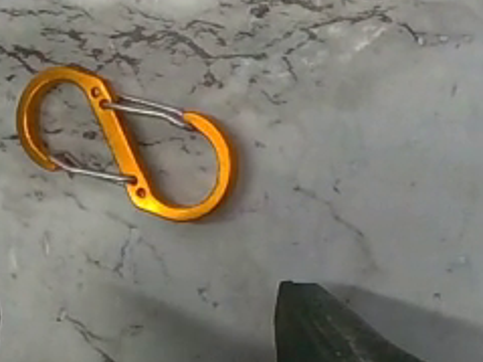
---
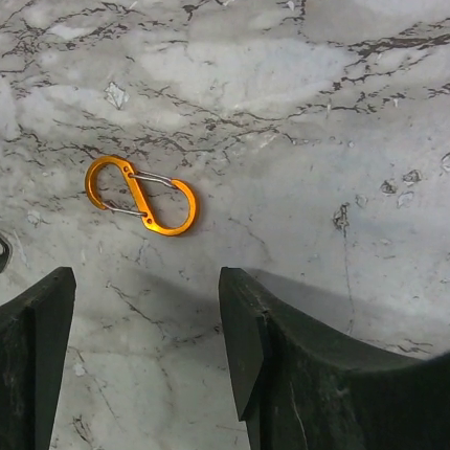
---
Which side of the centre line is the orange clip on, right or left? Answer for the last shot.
Left.
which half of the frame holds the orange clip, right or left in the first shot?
Left.
